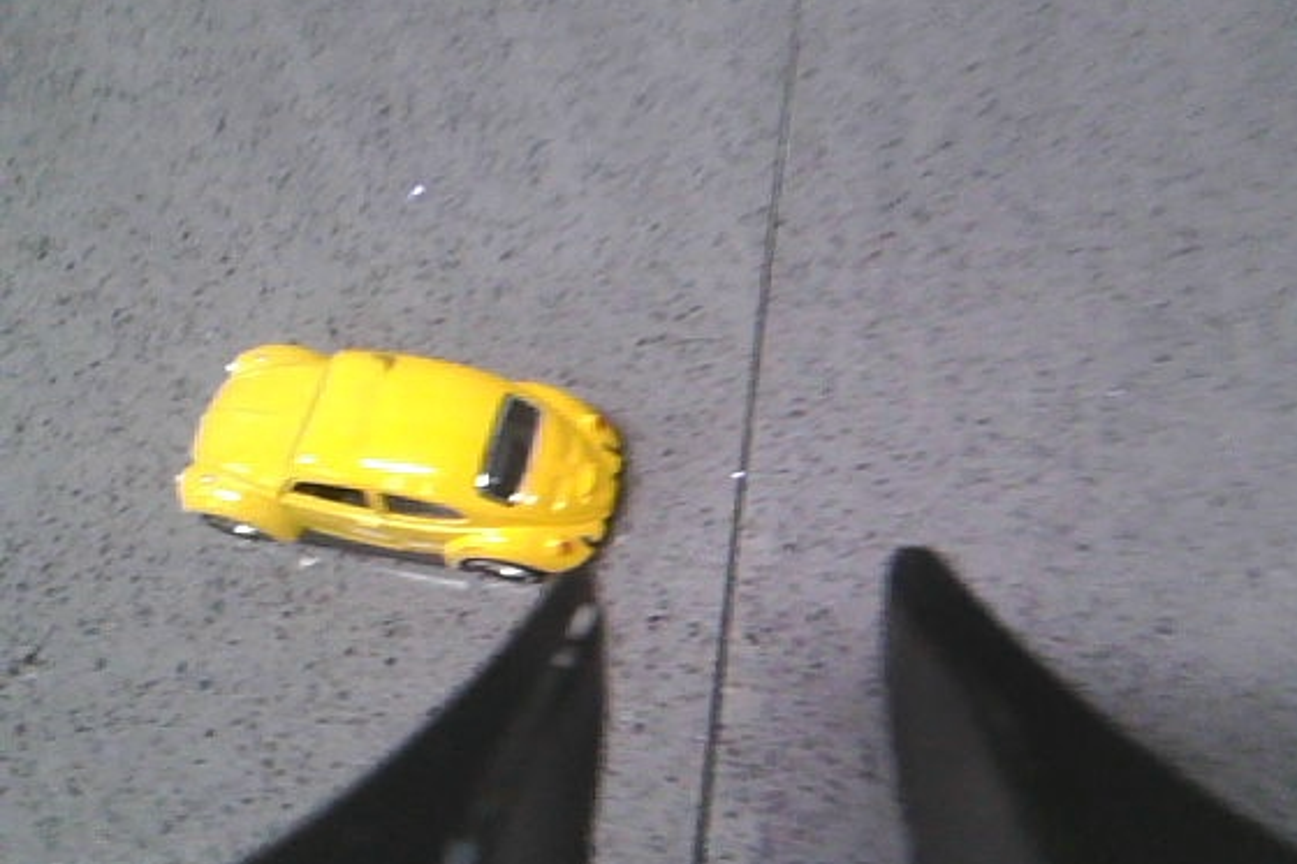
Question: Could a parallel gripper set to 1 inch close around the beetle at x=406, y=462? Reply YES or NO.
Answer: NO

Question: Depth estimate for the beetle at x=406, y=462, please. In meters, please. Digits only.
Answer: 0.261

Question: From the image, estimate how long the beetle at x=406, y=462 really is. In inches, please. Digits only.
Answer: 4.2

